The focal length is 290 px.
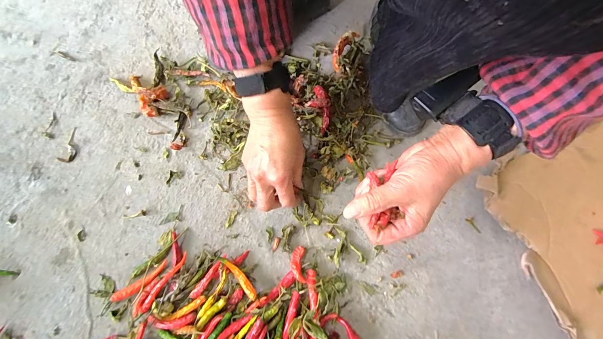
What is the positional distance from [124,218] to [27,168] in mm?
182

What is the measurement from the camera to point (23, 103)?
47.5 cm

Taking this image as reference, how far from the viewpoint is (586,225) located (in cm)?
40.2

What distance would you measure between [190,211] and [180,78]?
0.750 ft

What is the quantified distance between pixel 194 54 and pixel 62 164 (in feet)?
0.900

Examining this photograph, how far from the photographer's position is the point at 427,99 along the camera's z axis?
290 mm

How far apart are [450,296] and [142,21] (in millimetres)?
684

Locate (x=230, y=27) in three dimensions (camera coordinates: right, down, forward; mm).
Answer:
(-69, -139, 279)

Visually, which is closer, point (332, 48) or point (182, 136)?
point (182, 136)

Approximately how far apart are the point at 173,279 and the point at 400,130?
390mm

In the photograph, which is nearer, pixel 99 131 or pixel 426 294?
pixel 426 294

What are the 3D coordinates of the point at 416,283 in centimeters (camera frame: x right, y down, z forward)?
(16.0, 15.8, 39.6)

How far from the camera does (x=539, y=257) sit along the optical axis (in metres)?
0.380

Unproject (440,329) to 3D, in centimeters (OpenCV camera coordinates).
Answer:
(18.3, 21.1, 37.6)

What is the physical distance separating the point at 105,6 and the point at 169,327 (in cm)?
57.5

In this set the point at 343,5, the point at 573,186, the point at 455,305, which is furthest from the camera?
the point at 343,5

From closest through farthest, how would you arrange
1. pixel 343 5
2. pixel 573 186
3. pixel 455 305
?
pixel 455 305, pixel 573 186, pixel 343 5

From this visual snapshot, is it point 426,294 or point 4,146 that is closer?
point 426,294

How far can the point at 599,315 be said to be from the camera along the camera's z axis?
360 mm

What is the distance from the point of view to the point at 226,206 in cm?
42.5

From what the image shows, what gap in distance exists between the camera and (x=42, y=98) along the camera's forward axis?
0.478 meters

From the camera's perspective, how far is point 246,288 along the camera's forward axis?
372 mm

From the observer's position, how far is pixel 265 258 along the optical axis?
0.405 metres
